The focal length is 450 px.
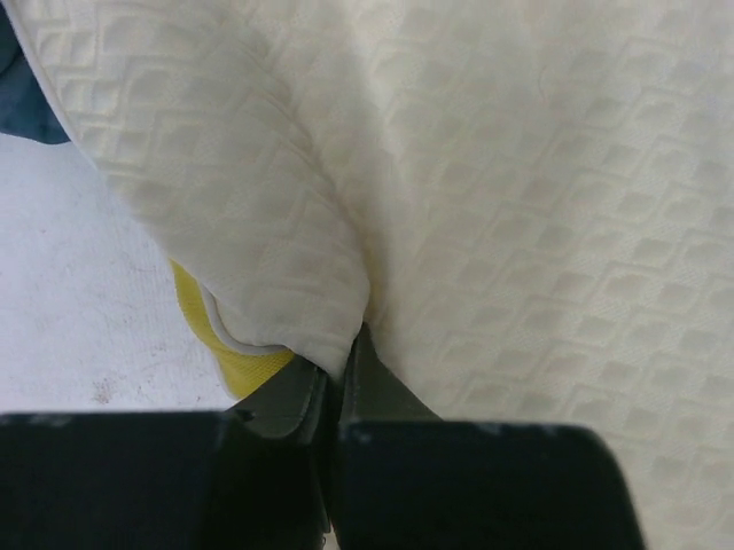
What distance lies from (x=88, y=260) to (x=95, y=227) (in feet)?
0.07

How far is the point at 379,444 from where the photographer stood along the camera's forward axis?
3.2 cm

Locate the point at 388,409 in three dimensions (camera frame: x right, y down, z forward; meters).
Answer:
(0.004, 0.023, 0.079)

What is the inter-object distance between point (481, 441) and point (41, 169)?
1.006ft

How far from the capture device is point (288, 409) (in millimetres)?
79

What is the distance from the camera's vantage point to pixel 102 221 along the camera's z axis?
26.0 cm

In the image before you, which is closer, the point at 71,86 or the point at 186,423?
the point at 186,423

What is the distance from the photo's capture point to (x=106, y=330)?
277mm

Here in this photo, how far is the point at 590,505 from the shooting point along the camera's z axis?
29mm

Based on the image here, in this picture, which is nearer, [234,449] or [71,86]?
[234,449]

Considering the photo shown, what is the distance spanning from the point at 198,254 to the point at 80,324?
19.4 centimetres

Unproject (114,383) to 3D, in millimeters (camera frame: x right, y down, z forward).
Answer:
(-162, 67, 286)

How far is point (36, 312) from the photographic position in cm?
28.0

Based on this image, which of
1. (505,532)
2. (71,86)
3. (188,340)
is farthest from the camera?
(188,340)

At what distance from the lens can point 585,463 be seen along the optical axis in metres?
0.03

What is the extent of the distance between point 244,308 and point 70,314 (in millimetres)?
207

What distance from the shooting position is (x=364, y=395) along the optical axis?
3.36 inches

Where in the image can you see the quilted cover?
(516,172)
